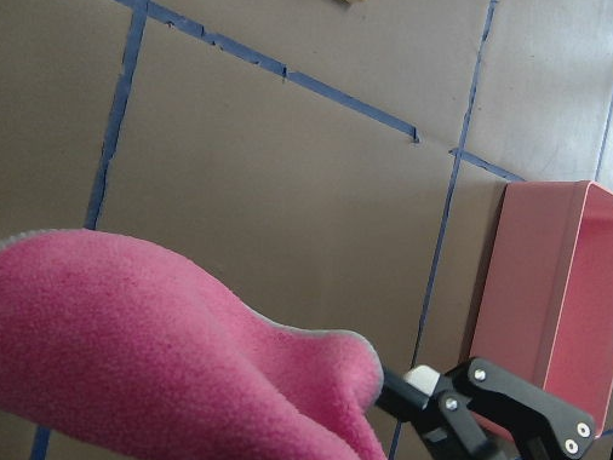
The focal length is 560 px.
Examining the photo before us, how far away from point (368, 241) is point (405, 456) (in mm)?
274

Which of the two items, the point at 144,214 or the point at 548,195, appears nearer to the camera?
the point at 144,214

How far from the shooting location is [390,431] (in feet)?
2.05

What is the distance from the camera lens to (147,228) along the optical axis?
38.9 cm

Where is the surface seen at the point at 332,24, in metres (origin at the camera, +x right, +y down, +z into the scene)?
(0.022, -0.174, 0.476)

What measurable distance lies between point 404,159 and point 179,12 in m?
0.28

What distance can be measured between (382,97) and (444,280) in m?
0.24

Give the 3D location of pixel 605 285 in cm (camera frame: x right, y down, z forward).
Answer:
(43.6, 8.1, 82.7)

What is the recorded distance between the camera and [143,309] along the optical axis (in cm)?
17.0

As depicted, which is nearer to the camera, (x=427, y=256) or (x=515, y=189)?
(x=427, y=256)

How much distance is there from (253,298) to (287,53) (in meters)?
0.20

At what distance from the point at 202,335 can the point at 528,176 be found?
67.8cm

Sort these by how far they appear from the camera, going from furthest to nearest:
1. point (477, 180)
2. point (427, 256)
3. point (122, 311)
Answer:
point (477, 180), point (427, 256), point (122, 311)

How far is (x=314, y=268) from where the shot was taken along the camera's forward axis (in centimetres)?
50.7

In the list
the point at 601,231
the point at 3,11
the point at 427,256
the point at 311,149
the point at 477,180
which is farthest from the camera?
the point at 601,231

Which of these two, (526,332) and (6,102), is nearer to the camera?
(6,102)

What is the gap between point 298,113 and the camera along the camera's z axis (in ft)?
1.53

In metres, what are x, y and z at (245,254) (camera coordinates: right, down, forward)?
(-0.049, 0.020, 0.452)

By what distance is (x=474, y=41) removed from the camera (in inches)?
24.50

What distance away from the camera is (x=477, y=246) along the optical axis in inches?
27.36

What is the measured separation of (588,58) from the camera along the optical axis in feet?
2.73

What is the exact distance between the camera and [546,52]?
2.435 ft

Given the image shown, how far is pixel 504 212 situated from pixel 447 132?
6.23 inches
